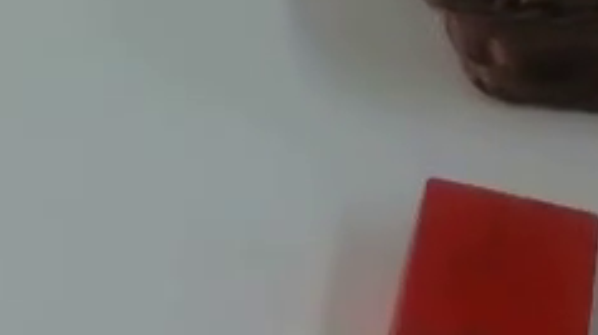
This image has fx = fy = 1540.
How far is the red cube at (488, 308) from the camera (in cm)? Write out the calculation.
Actual size ~ 5.0 cm
Edge pixels: (399, 287), (588, 332)
Size in the image = sqrt((588 - 399)**2 + (332 - 287)**2) = 194 px
Distance = focal length * actual size / size in the image = 1540 * 5.0 / 194 = 39.7 cm
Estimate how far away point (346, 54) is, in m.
0.533
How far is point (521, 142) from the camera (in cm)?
50.9
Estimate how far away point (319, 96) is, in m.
0.522
